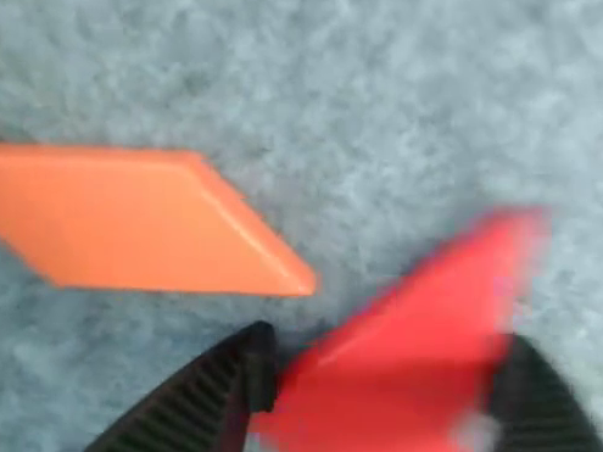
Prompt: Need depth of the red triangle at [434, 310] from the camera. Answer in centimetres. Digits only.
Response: 10.3

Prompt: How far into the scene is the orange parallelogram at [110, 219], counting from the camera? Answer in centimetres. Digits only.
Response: 10.0

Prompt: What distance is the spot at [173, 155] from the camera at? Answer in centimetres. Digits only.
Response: 9.9

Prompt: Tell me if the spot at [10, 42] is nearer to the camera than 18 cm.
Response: yes

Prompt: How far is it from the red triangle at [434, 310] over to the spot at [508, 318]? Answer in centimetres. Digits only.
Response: 2.1

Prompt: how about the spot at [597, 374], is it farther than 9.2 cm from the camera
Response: yes

